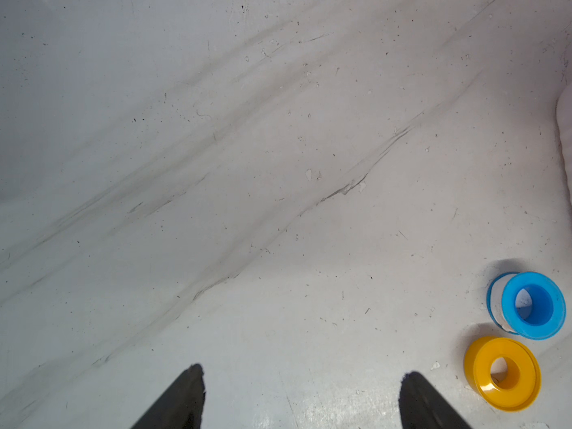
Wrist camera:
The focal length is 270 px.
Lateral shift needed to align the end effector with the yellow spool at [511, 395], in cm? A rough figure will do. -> right: 17 cm
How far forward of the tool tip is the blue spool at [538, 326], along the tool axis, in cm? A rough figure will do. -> 11 cm
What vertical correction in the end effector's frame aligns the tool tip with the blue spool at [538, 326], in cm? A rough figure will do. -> down: 8 cm
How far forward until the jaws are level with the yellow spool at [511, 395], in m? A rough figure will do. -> 0.09 m
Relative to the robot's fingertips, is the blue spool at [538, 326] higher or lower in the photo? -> higher
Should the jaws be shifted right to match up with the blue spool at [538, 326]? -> yes
